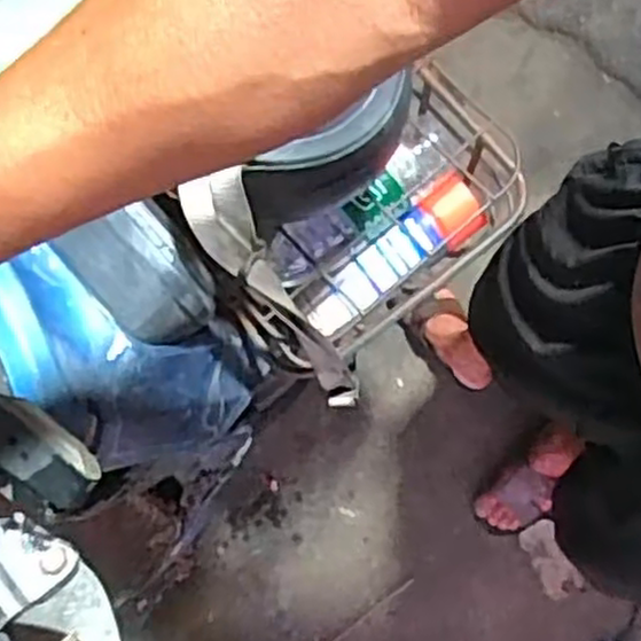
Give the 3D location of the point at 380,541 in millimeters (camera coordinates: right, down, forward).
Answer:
(96, 341, 1312)

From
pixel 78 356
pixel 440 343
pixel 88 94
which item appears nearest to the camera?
pixel 88 94

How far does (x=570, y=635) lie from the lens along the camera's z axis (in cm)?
127.3

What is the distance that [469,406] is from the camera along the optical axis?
4.191 feet

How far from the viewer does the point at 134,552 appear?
105.4 cm

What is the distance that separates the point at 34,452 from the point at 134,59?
9.52 inches

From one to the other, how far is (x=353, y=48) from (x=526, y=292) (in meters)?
0.485

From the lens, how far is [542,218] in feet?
2.274

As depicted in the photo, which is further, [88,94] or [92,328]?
[92,328]

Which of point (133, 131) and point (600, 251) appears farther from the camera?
point (600, 251)

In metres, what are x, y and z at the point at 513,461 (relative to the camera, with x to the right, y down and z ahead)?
(0.300, 0.217, 1.279)

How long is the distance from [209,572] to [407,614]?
310mm

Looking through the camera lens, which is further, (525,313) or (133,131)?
(525,313)

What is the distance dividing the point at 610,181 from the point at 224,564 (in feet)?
3.121

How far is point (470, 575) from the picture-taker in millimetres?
1288

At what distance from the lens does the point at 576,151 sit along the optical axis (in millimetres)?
1373

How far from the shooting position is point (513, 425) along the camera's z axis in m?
1.270

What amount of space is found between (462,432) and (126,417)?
811mm

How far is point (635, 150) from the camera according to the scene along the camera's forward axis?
559 millimetres

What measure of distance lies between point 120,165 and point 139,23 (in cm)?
4.6

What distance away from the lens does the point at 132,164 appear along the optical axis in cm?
27.1

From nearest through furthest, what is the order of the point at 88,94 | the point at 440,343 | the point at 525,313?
the point at 88,94
the point at 525,313
the point at 440,343

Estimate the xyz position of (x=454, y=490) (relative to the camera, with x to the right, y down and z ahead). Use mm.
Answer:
(210, 260, 1289)
